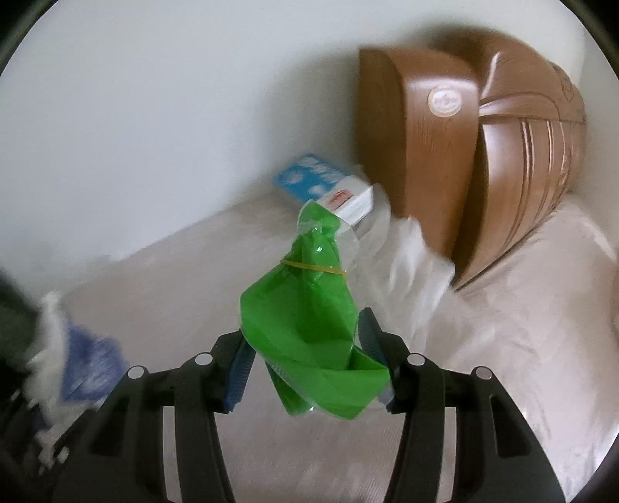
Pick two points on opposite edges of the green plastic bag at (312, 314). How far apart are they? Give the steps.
True size ~ 4.5 cm
Edges: (242, 333), (354, 303)
Apparent size = sqrt((354 - 242)**2 + (333 - 303)**2) = 116 px
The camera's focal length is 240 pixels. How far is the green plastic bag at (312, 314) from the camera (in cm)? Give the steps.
Distance from the camera = focal length * true size / apparent size = 240 * 4.5 / 116 = 9.3 cm
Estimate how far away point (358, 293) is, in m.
0.22
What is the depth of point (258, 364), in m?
0.20
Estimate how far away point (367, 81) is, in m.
0.19
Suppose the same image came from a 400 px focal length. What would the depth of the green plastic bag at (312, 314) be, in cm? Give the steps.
Distance from the camera = focal length * true size / apparent size = 400 * 4.5 / 116 = 15.5 cm
